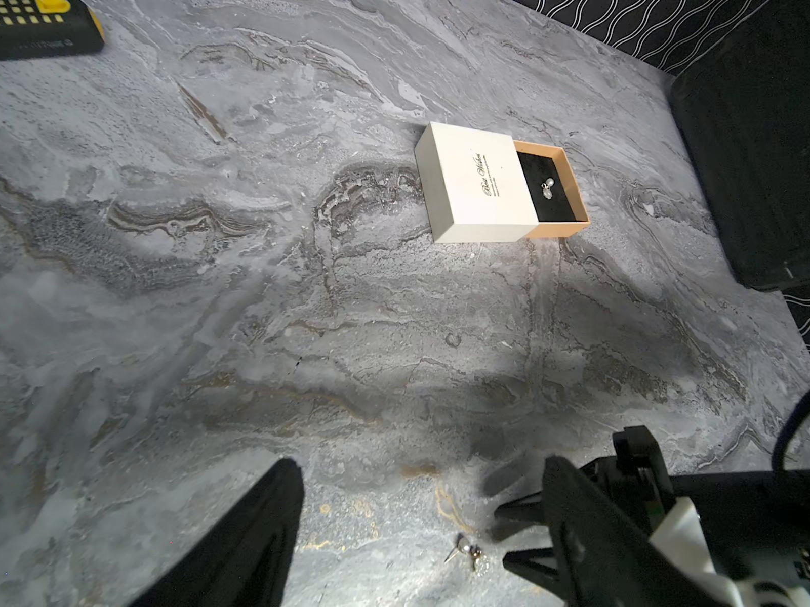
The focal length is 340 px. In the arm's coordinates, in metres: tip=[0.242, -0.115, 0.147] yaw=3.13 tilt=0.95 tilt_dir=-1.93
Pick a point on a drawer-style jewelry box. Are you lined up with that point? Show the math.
Drawer-style jewelry box: pixel (472, 183)
Going straight down, the gripper lands at: (328, 459)
Gap right in the picture ≈ 0.092 m
Gap up in the picture ≈ 0.198 m
Picture right, in the arm's axes = (cos(yaw), sin(yaw)) = (cos(3.13), sin(3.13)) = (-1.000, 0.012)
Picture up, in the arm's axes = (-sin(yaw), cos(yaw)) = (-0.012, -1.000)
Move = gap right × picture right + gap up × picture up = 0.092 × (-1.000, 0.012) + 0.198 × (-0.012, -1.000) = (-0.094, -0.197) m
New position = tip + move = (0.242, -0.115) + (-0.094, -0.197) = (0.148, -0.312) m
Length of the move = √((-0.094)² + (-0.197)²) = 0.218 m
Lined up (within 0.02 m)? 0.218 ≥ 0.02, so no
